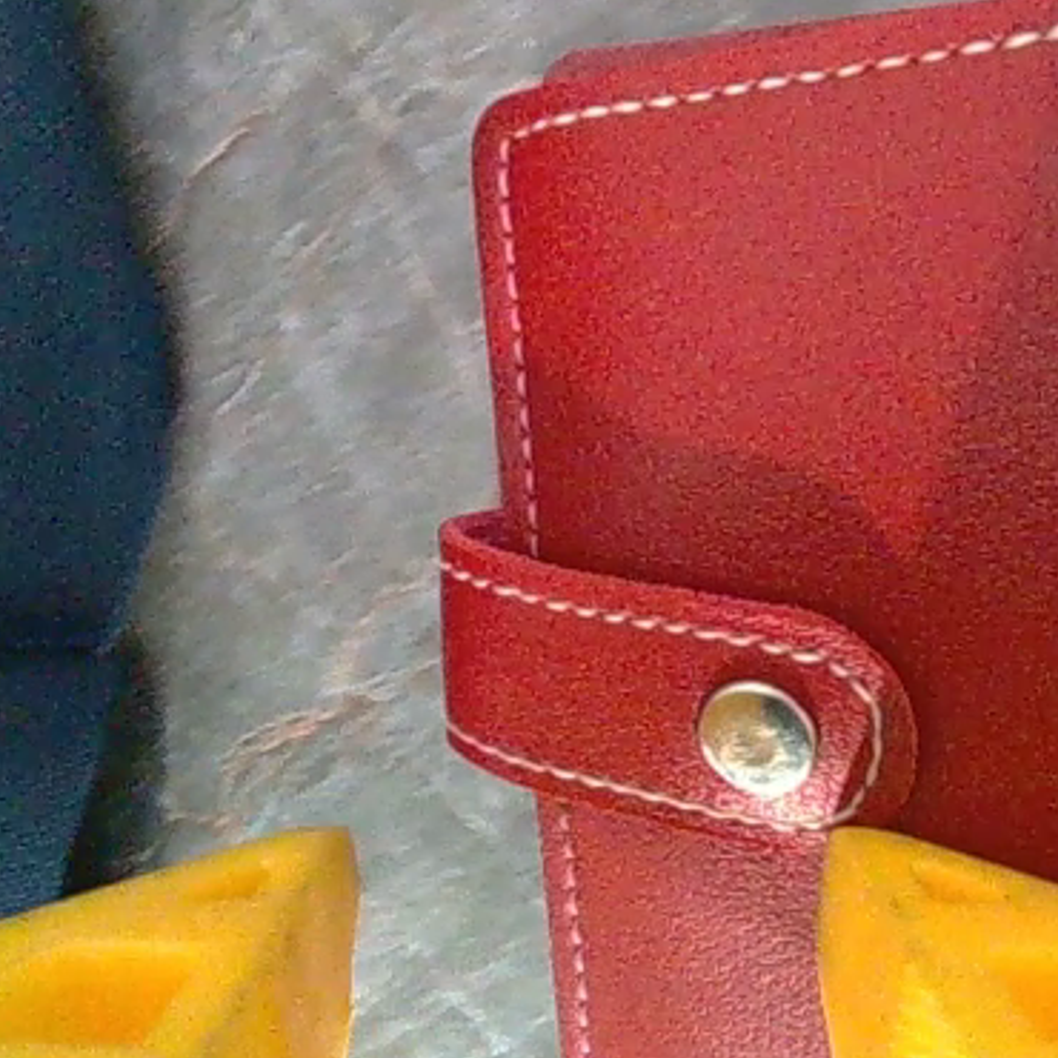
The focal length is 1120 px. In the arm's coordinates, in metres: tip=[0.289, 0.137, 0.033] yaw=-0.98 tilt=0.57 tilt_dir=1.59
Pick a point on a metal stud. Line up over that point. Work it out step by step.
Metal stud: at (759, 736)
Spot straight below the gripper: (644, 833)
Offset right in the image: about 0.013 m
Offset up in the image: about 0.014 m
Image right, in the arm's axes = (cos(yaw), sin(yaw)) = (cos(-0.98), sin(-0.98)) = (0.557, -0.830)
Image up, in the arm's axes = (-sin(yaw), cos(yaw)) = (0.830, 0.557)
Move = offset right * image right + offset up * image up = 0.013 * (0.557, -0.830) + 0.014 * (0.830, 0.557) = (0.019, -0.003) m
Goal = tip + move = (0.289, 0.137) + (0.019, -0.003) = (0.308, 0.134) m
Length of the move = sqrt(0.019^2 + (-0.003)^2) = 0.019 m
Lined up before the move (within 0.02 m)? 0.019 < 0.02, so yes
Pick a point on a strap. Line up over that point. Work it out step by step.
Strap: at (636, 701)
Spot straight below the gripper: (644, 833)
Offset right in the image: about 0.003 m
Offset up in the image: about 0.015 m
Image right, in the arm's axes = (cos(yaw), sin(yaw)) = (cos(-0.98), sin(-0.98)) = (0.557, -0.830)
Image up, in the arm's axes = (-sin(yaw), cos(yaw)) = (0.830, 0.557)
Move = offset right * image right + offset up * image up = 0.003 * (0.557, -0.830) + 0.015 * (0.830, 0.557) = (0.014, 0.006) m
Goal = tip + move = (0.289, 0.137) + (0.014, 0.006) = (0.303, 0.143) m
Length of the move = sqrt(0.014^2 + 0.006^2) = 0.015 m
Lined up before the move (within 0.02 m)? 0.015 < 0.02, so yes
